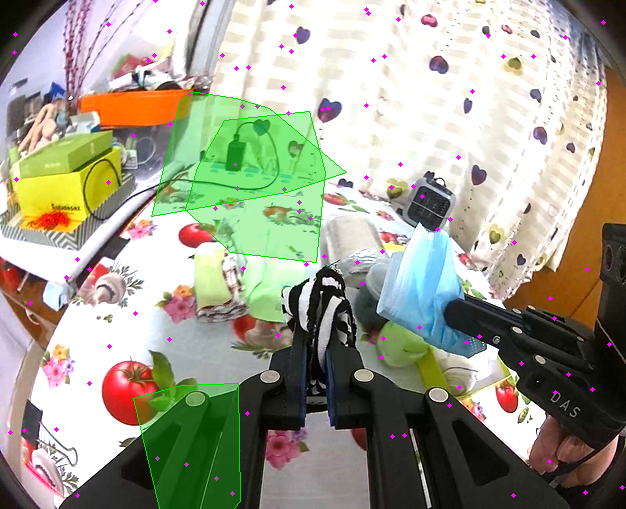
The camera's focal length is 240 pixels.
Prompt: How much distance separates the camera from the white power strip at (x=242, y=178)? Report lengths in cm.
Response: 49.3cm.

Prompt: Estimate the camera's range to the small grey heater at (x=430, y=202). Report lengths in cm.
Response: 55.0cm.

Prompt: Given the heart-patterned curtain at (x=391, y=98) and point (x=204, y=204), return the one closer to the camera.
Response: Point (x=204, y=204).

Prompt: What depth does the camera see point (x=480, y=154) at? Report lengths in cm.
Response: 55.9cm.

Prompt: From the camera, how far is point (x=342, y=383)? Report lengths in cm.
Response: 7.6cm.

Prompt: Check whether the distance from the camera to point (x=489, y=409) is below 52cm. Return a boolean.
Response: True

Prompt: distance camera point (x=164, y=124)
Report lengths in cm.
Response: 44.3cm.

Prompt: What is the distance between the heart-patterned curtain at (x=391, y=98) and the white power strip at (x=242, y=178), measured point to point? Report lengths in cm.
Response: 42.8cm.

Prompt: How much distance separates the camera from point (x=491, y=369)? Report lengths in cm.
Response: 27.3cm.

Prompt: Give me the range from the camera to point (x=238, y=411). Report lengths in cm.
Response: 6.1cm.

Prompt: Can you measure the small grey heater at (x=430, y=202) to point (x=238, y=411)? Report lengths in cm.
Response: 62.1cm.

